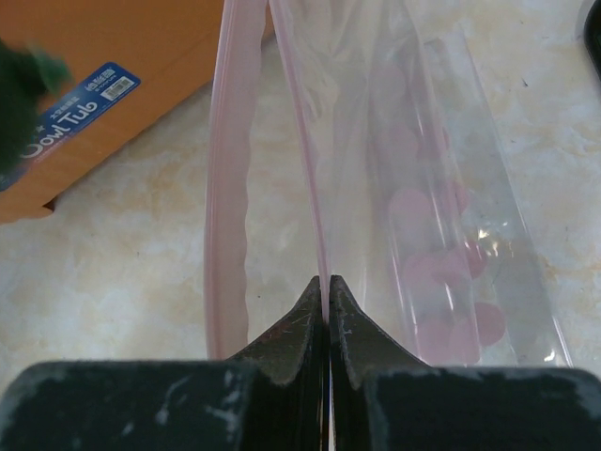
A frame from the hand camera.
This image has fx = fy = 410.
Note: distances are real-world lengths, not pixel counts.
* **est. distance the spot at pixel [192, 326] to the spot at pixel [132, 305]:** 52 mm
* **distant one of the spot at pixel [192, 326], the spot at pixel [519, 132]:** the spot at pixel [192, 326]
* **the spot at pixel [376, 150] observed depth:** 249 mm
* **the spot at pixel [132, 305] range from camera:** 313 mm
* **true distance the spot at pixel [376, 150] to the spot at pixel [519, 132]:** 92 mm
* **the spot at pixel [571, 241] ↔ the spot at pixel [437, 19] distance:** 171 mm
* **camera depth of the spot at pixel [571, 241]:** 227 mm
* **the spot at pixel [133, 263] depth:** 318 mm
